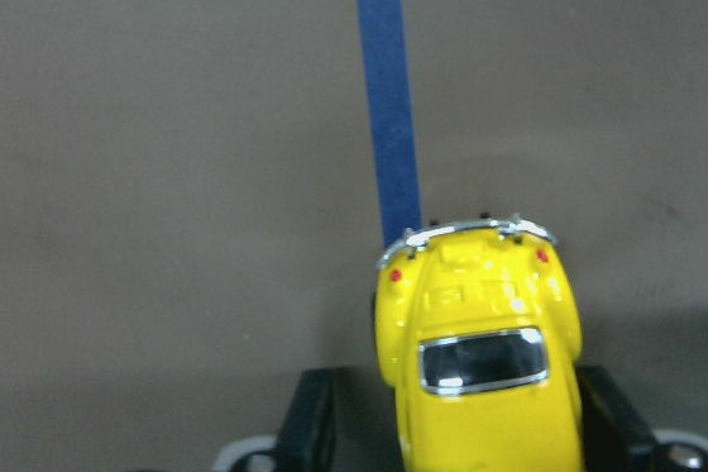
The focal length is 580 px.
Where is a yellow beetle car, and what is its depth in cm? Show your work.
Pixel: (478, 329)
Edges: (377, 352), (579, 350)
Size in pixels = √((579 − 377)² + (352 − 350)²) = 202 px
Real size ≈ 4.4 cm
Depth = focal length × real size / size in pixels = 580 × 4.4 / 202 = 12.6 cm
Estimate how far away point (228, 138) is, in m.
0.142
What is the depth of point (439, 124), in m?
0.139
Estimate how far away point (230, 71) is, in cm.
13.8
